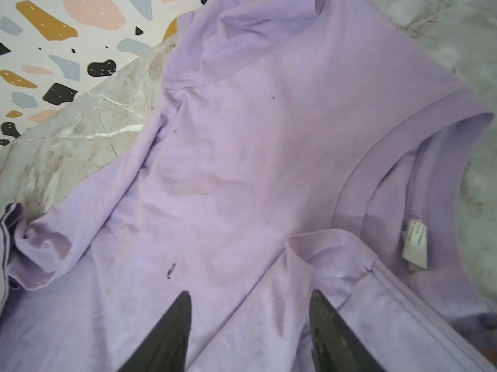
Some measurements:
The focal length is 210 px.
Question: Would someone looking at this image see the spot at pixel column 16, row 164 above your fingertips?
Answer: Yes.

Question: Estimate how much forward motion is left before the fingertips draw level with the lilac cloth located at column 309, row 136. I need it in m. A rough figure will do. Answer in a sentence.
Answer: The fingertips would come level with the lilac cloth after a forward move of 0.12 m.

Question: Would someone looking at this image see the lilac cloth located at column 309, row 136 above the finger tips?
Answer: Yes.

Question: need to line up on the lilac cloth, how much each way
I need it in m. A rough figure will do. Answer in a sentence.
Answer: To line the gripper up with the lilac cloth, it should move 0.05 m to the right and 0.04 m up.

